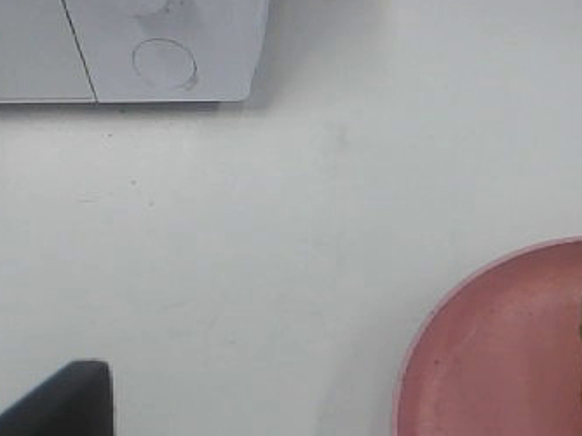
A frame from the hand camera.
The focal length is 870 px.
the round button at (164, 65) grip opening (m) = 0.034
